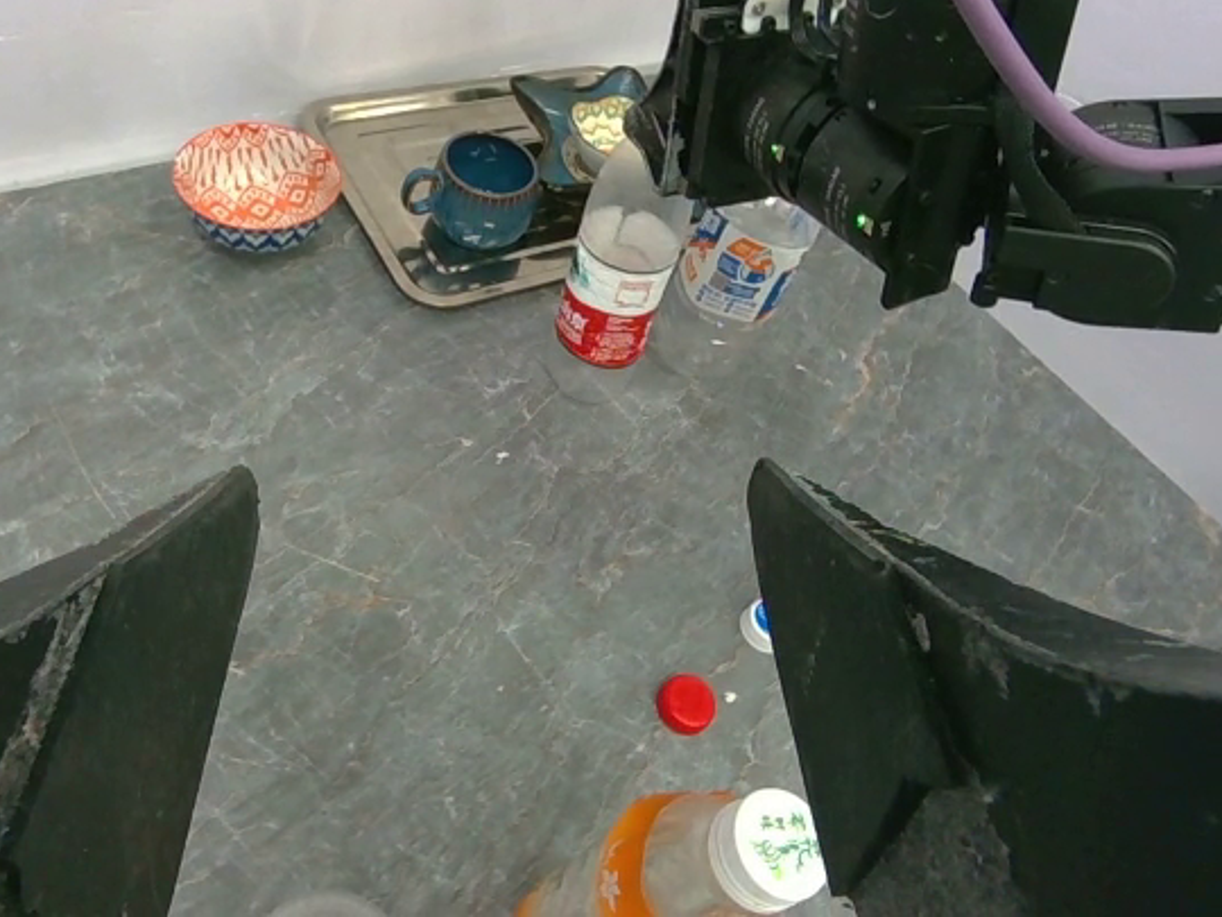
Operator: The blue mug is smaller than the red cap @ (684, 700) in real life: false or true?
Robot: false
Operator: If you scanned the image starting at its left edge, which would you reach last, the red cap @ (684, 700) or the blue mug?
Robot: the red cap
Operator: If you pan a magnifier downward starting at the photo's top edge, which of the blue mug or the red cap @ (684, 700) does it pass over first?
Robot: the blue mug
Operator: Starting your eye at the blue mug in the image and moving it to the red cap @ (684, 700), does your gaze move right or left?
Robot: right
Operator: In a smallest-to-largest lineup, would putting the blue mug after the red cap @ (684, 700) be a mistake?
Robot: no
